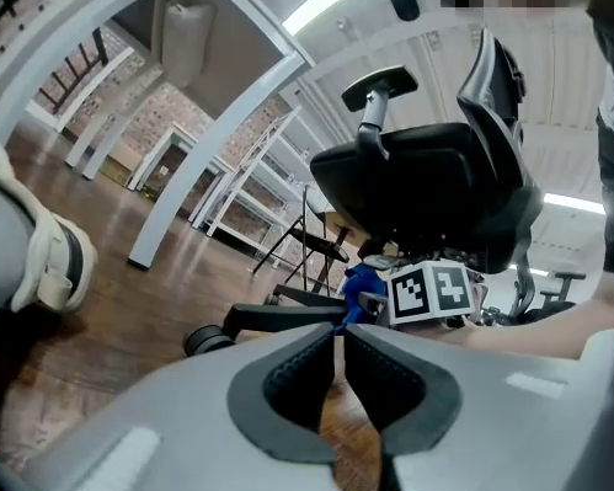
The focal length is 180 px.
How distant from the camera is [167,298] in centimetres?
33.9

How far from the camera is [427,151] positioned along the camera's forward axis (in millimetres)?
243

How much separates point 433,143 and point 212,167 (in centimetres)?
223.7

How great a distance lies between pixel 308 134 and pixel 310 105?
0.98 metres

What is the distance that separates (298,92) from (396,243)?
11.479 feet

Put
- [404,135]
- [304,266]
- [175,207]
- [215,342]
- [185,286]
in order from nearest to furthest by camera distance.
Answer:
1. [215,342]
2. [404,135]
3. [175,207]
4. [185,286]
5. [304,266]

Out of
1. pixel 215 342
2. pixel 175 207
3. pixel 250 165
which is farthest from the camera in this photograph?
pixel 250 165

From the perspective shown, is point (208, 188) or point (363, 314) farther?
point (208, 188)

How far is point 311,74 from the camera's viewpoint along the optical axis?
7.460 ft

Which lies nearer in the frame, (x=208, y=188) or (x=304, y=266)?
(x=304, y=266)

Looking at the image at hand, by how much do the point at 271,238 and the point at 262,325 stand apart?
2793mm

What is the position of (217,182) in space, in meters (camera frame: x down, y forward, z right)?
(-0.792, 2.261, -1.182)

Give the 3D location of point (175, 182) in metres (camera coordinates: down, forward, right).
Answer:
(-0.133, 0.364, -0.296)

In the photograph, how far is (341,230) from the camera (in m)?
1.89

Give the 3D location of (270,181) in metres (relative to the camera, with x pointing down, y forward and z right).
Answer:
(-0.889, 2.518, -0.532)

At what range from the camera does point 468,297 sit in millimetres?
164

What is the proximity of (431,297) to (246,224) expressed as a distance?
2.83m

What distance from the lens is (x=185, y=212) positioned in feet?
7.15

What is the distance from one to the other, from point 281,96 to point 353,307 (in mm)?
3535

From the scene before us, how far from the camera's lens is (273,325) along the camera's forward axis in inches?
10.50

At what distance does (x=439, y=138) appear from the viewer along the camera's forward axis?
0.22 m

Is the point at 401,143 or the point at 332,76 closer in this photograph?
the point at 401,143

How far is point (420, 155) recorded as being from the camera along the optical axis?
0.834 feet
